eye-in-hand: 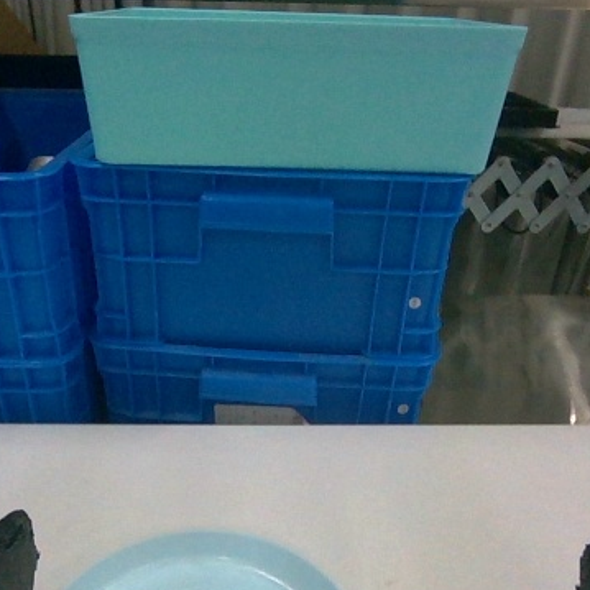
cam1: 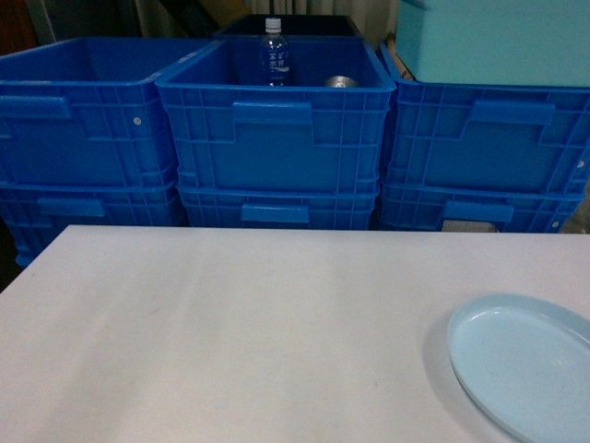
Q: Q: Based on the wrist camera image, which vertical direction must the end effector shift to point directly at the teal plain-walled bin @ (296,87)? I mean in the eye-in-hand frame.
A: As shown by the wrist cam, the gripper reaches the teal plain-walled bin @ (296,87) in aim by moving up.
